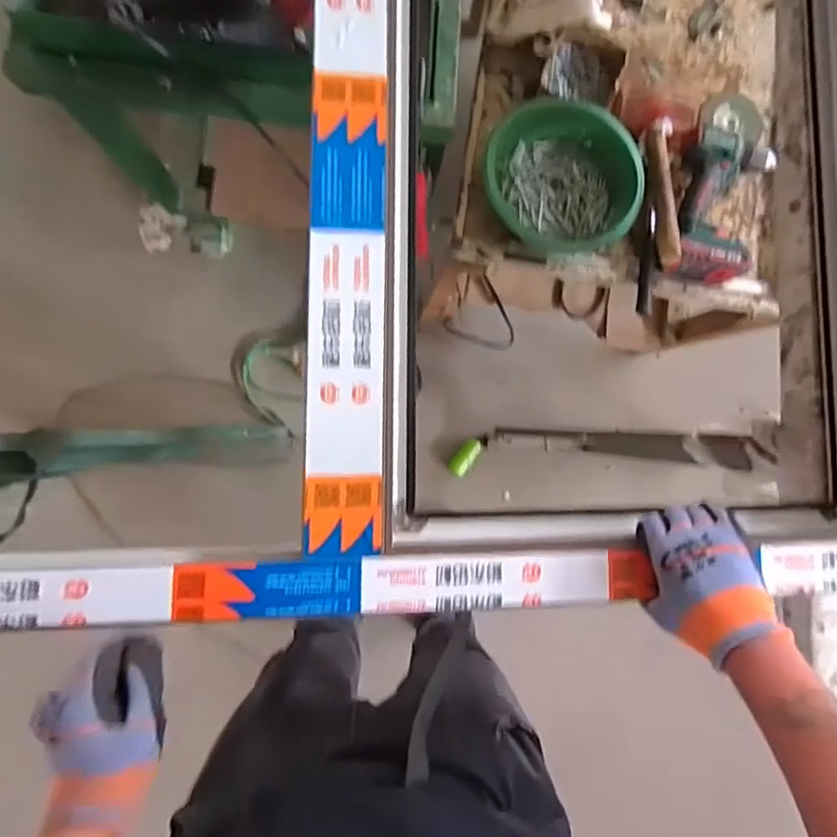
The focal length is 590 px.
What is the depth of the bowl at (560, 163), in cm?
85.3
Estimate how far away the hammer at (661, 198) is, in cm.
84.3
